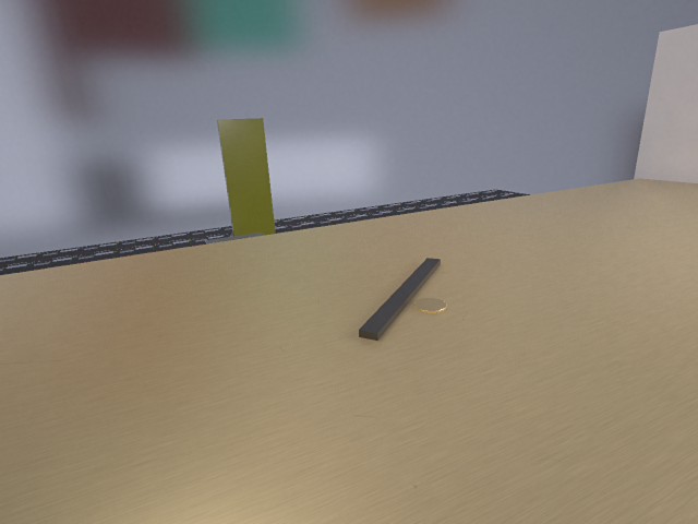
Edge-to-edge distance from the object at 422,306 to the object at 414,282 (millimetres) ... 5 millimetres
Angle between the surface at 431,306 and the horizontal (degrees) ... 2°
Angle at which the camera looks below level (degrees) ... 19°
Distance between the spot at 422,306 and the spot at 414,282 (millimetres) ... 42 millimetres
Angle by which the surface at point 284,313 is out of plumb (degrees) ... 90°
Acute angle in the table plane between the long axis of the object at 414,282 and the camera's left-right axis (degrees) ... 63°
